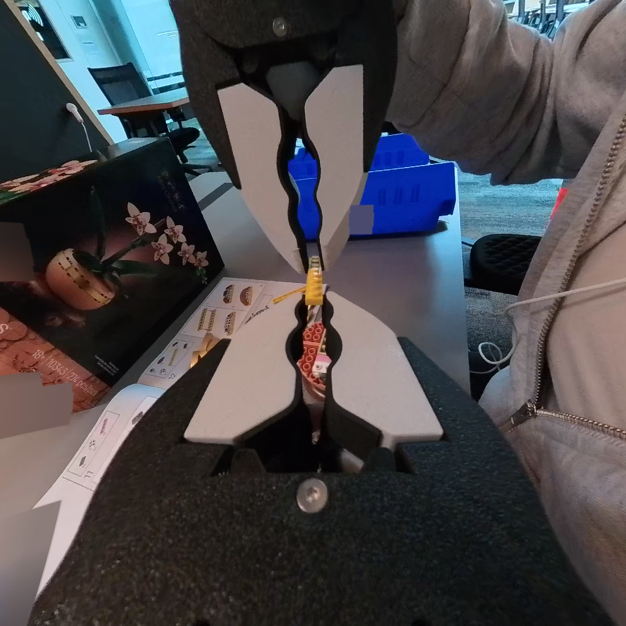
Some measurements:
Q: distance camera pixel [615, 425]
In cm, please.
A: About 11.1 centimeters.
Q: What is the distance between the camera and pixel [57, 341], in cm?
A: About 24.6 centimeters.
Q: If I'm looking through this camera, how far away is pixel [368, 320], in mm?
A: About 105 millimeters.
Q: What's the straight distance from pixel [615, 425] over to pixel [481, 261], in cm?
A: About 33.0 centimeters.
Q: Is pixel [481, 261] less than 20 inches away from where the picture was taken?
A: Yes.
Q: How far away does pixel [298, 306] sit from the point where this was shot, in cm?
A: About 11.5 centimeters.
